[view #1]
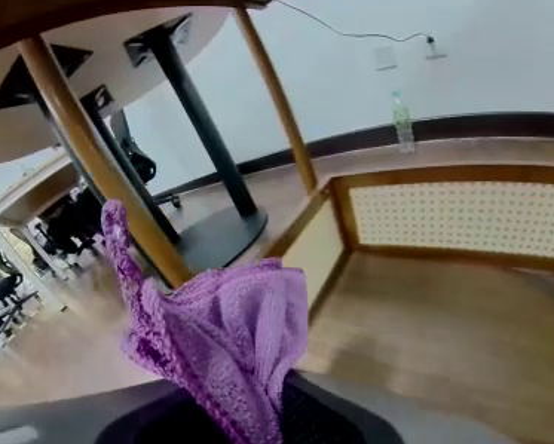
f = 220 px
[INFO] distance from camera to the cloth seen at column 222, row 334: 0.08m
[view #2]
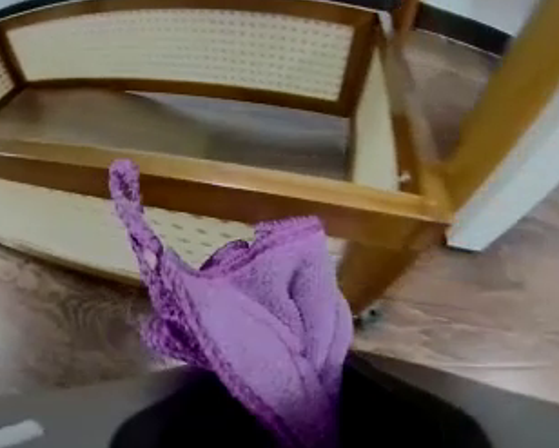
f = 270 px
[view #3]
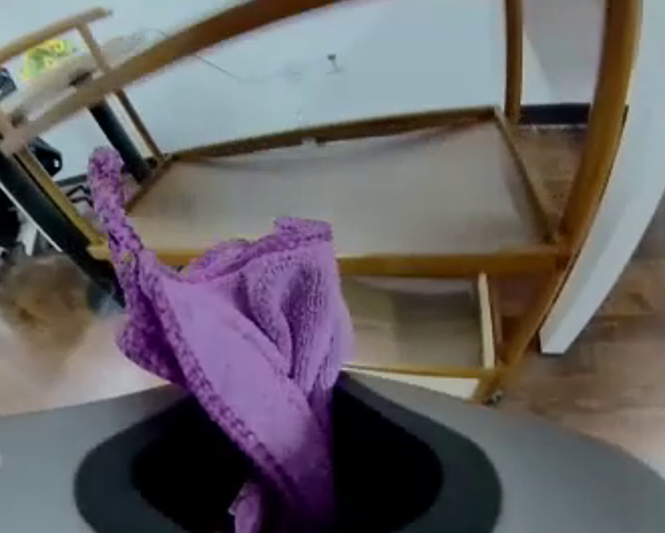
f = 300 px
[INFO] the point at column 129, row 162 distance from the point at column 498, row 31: 1.33m
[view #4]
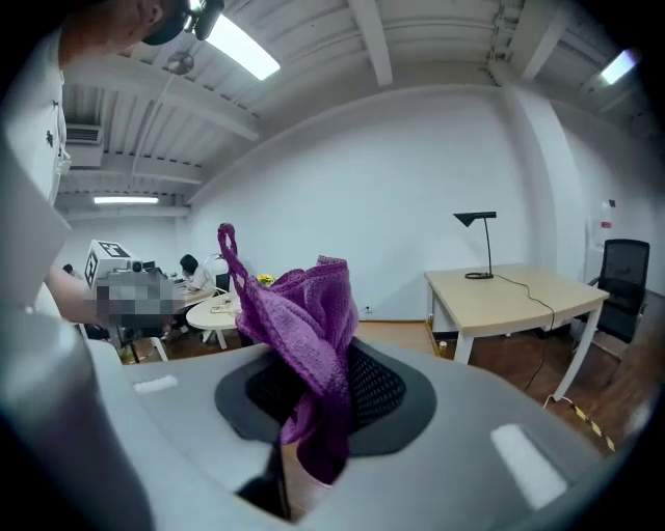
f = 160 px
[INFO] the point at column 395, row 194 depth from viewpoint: 1.11m
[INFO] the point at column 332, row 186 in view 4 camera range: 1.24m
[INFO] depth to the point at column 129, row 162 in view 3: 0.90m
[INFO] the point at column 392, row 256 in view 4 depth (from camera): 1.22m
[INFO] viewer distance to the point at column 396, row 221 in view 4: 1.16m
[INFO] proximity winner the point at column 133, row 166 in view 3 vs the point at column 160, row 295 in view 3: The point at column 160, row 295 in view 3
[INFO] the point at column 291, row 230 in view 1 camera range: 0.29m
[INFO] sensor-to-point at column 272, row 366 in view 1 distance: 0.08m
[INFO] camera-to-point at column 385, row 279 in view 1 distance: 0.34m
